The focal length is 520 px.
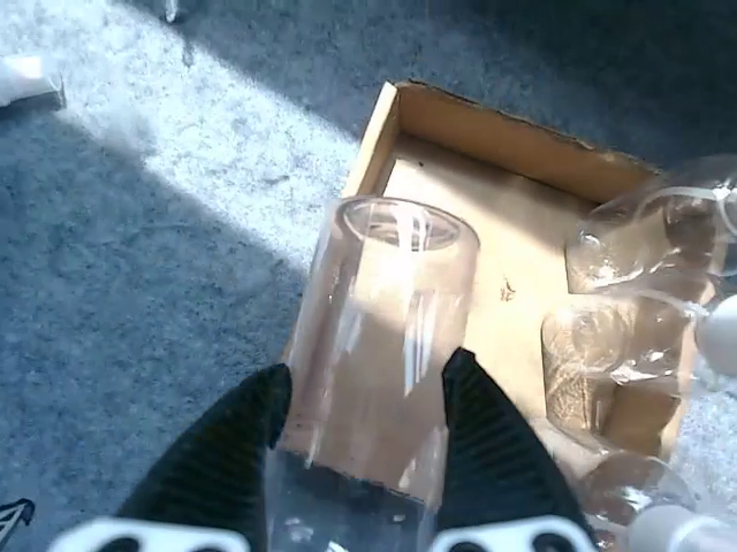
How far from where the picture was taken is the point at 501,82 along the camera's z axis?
254mm

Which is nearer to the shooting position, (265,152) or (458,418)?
(458,418)

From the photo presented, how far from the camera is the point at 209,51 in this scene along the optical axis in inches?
9.85

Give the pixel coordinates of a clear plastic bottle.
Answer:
(393, 263)

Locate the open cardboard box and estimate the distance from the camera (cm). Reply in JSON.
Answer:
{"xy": [507, 133], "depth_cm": 21.2}

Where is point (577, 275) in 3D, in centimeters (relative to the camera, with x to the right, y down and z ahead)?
(9.1, -0.1, 24.2)

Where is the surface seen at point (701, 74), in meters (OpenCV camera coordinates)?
(0.159, -0.101, 0.259)

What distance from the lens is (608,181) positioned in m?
0.221

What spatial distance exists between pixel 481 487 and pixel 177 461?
5.1 cm

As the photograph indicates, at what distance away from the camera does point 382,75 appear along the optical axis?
25.2 centimetres

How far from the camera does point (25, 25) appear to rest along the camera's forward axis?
24.9 centimetres

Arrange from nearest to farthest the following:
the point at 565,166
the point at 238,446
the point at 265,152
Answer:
the point at 238,446 → the point at 565,166 → the point at 265,152

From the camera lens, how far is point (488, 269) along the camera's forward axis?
0.243 m

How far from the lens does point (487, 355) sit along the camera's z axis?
23.9 cm

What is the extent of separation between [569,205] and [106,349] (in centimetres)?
22.3

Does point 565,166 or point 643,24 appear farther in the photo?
point 643,24

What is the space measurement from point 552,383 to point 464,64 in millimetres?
158

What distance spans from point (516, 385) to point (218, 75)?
20.3cm

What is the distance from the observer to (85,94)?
246mm
